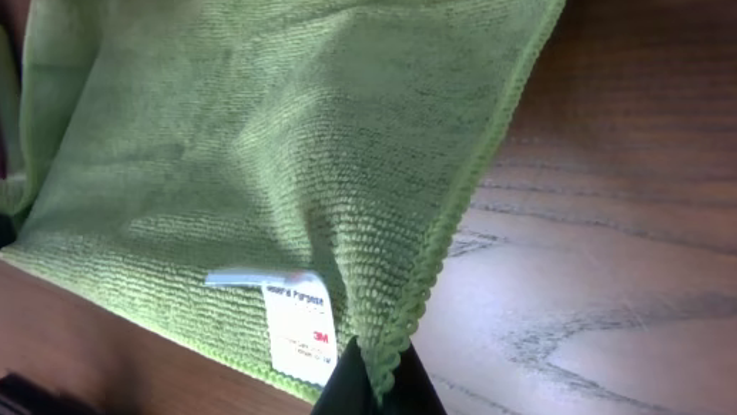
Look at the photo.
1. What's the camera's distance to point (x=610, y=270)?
6.5 inches
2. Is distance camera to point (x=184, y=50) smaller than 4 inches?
no
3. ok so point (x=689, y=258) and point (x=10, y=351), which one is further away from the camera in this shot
point (x=10, y=351)
